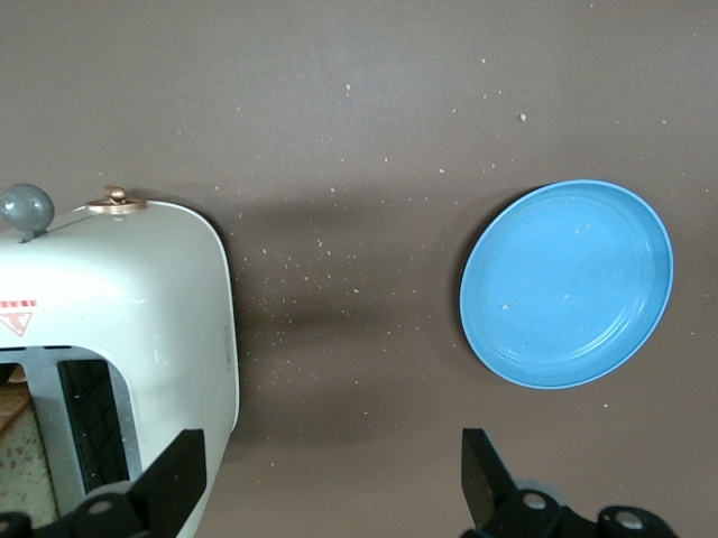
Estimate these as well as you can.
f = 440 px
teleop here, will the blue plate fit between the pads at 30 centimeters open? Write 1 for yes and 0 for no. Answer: 1
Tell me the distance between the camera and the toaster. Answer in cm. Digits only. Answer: 21.5
